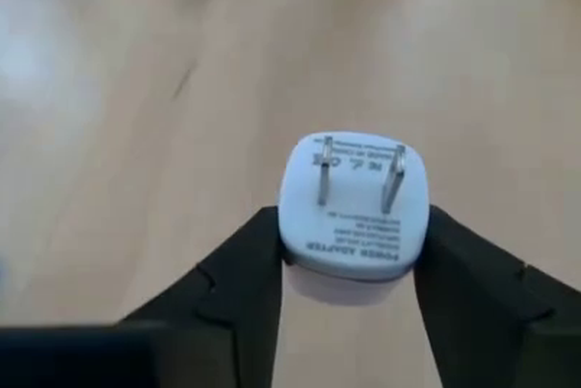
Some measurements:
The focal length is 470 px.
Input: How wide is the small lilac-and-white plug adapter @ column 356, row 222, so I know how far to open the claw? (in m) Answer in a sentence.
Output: The real width of the small lilac-and-white plug adapter @ column 356, row 222 is roughly 0.029 metres.
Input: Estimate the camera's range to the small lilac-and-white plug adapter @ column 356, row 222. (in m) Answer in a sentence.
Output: The distance between the lens and the small lilac-and-white plug adapter @ column 356, row 222 is 0.090 metres.
